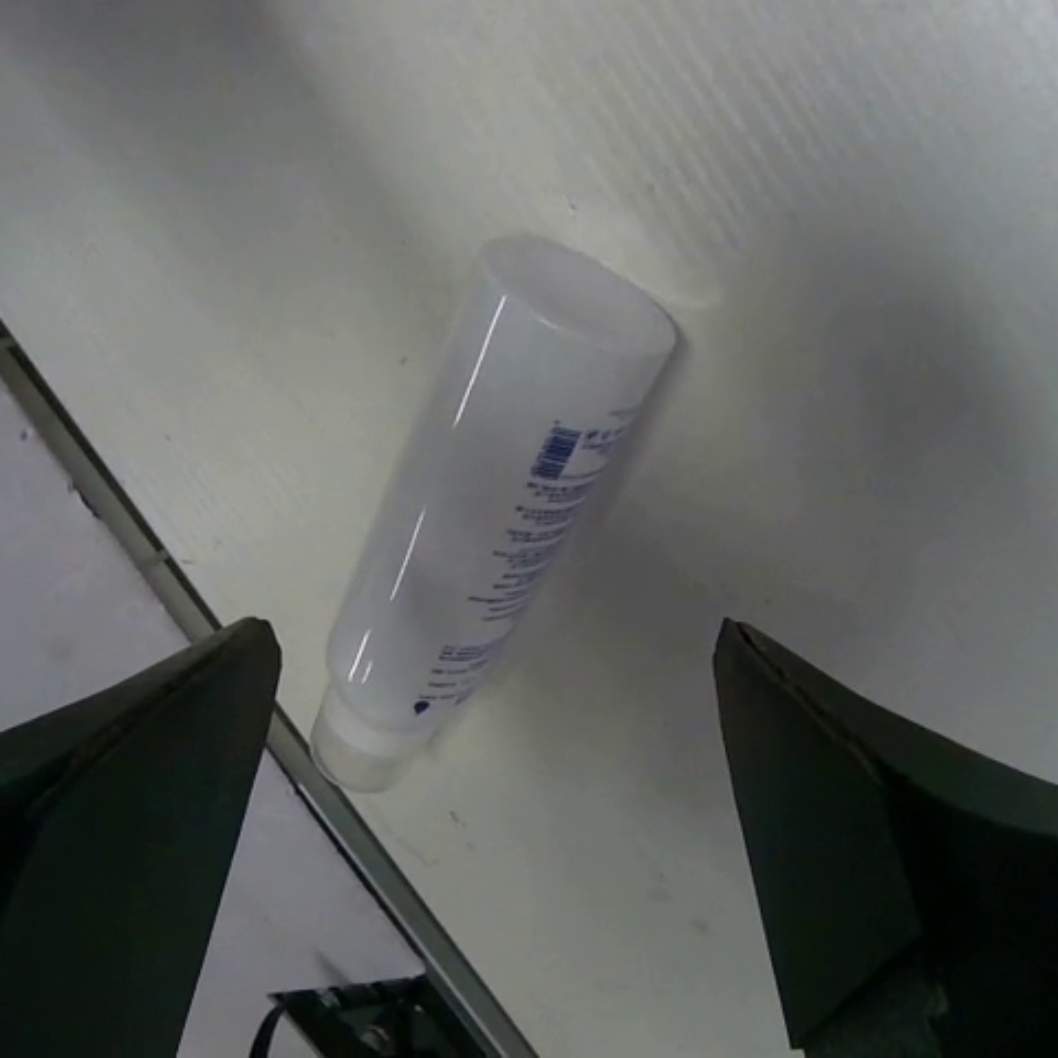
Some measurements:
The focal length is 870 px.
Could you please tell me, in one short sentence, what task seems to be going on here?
The gripper seems to be reaching to pick up a white tube.
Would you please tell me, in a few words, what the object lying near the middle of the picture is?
A white squeeze tube with a cap
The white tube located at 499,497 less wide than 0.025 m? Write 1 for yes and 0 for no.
0
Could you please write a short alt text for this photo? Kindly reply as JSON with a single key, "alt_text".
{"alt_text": "A white squeeze tube with blue printing lies on a pale surface between two dark gripper fingers."}
